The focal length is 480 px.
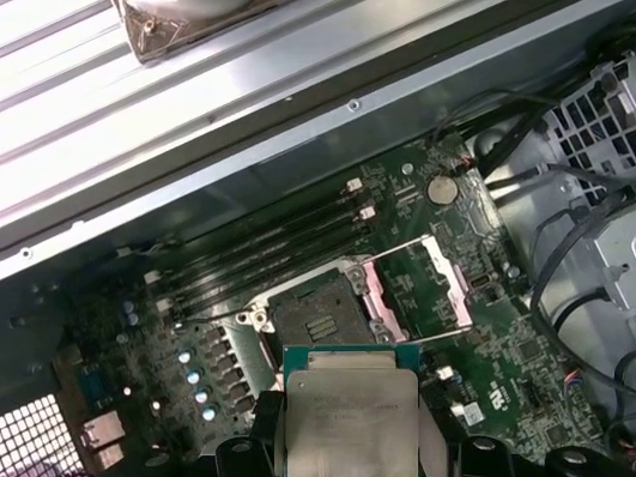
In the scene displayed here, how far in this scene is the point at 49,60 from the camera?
0.370 m

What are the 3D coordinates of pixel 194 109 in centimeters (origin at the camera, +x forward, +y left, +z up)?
(36.1, 9.4, 9.8)

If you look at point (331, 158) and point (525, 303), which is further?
point (525, 303)

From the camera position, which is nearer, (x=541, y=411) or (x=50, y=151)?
(x=541, y=411)

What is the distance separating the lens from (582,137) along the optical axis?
0.302 metres

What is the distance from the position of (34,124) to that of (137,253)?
156 millimetres

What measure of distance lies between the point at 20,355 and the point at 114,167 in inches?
6.27

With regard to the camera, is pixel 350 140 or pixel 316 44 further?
pixel 316 44

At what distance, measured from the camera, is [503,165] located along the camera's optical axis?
0.343 m

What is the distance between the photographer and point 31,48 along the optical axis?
37.1cm

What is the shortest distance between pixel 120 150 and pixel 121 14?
10.2cm

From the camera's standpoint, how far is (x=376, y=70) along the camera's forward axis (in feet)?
0.596

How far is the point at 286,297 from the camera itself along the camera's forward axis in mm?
324

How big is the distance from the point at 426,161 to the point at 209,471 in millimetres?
264

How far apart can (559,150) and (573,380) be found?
157mm

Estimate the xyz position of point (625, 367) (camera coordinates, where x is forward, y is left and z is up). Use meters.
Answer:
(0.304, -0.199, -0.083)

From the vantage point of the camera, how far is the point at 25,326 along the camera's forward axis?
252 mm

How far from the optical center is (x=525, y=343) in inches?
12.58

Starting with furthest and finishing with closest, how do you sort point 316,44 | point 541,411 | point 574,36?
point 316,44 → point 541,411 → point 574,36

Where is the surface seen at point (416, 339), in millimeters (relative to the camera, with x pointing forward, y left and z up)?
(318, -66, -67)

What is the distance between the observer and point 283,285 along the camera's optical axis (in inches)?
12.83

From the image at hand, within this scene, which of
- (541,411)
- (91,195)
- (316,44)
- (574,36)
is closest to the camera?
(91,195)

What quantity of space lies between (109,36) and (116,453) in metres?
0.303
